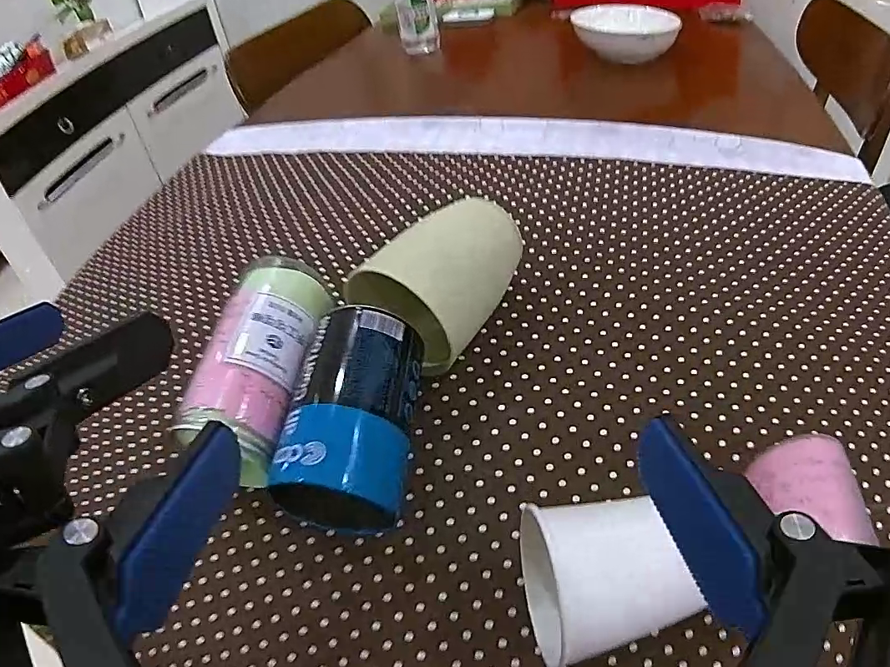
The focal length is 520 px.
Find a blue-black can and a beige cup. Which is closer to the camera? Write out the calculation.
Blue-black can: pixel (341, 462), depth ≈ 20.8 cm
Beige cup: pixel (447, 270), depth ≈ 27.9 cm
Depths: 20.8 < 27.9
Answer: blue-black can
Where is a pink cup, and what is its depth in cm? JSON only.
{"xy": [804, 473], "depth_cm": 16.6}
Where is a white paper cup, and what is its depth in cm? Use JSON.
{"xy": [609, 579], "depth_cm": 14.9}
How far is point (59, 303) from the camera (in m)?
0.442
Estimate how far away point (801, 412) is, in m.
0.236
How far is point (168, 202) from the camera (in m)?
0.555
